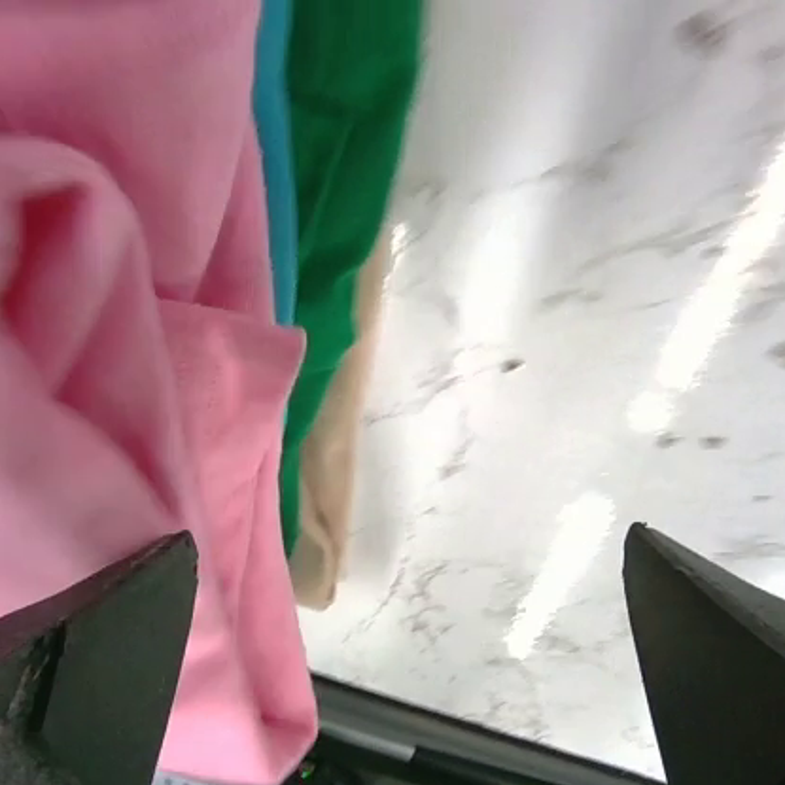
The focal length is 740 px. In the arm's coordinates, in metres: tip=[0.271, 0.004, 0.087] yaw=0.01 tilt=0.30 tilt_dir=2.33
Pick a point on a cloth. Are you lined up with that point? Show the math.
Cloth: at (50, 364)
Going straight down, the gripper lands at: (470, 342)
Gap right in the picture ≈ -0.061 m
Gap up in the picture ≈ 0.041 m, ignoring height (the point only appears below the landing spot because of the viewpoint)
Picture right, in the arm's axes = (cos(yaw), sin(yaw)) = (cos(0.01), sin(0.01)) = (1.000, 0.010)
Picture up, in the arm's axes = (-sin(yaw), cos(yaw)) = (-0.010, 1.000)
Move = gap right × picture right + gap up × picture up = -0.061 × (1.000, 0.010) + 0.041 × (-0.010, 1.000) = (-0.061, 0.040) m
Goal = tip + move = (0.271, 0.004) + (-0.061, 0.040) = (0.210, 0.044) m
Distance to move = √((-0.061)² + 0.040²) = 0.073 m
Lined up (within 0.02 m)? 0.073 ≥ 0.02, so no
